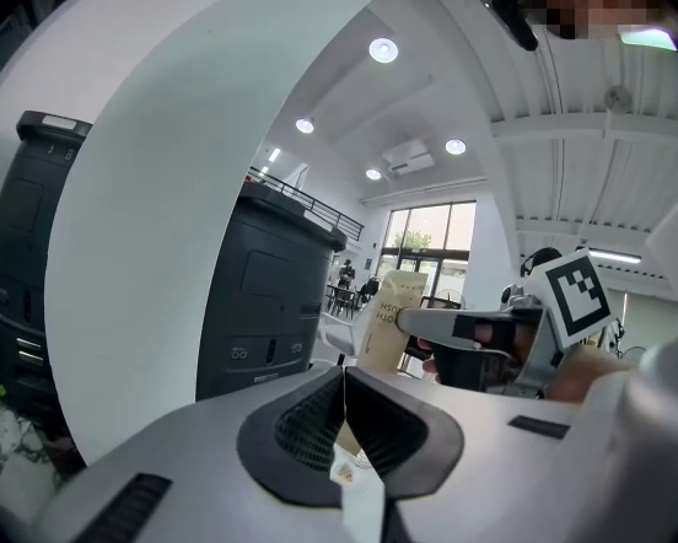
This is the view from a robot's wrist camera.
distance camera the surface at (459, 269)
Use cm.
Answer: approximately 464.5 cm
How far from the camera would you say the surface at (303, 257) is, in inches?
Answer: approximately 24.7 in
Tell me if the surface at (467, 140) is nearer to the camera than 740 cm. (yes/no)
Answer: yes
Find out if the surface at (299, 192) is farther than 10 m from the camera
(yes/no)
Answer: no
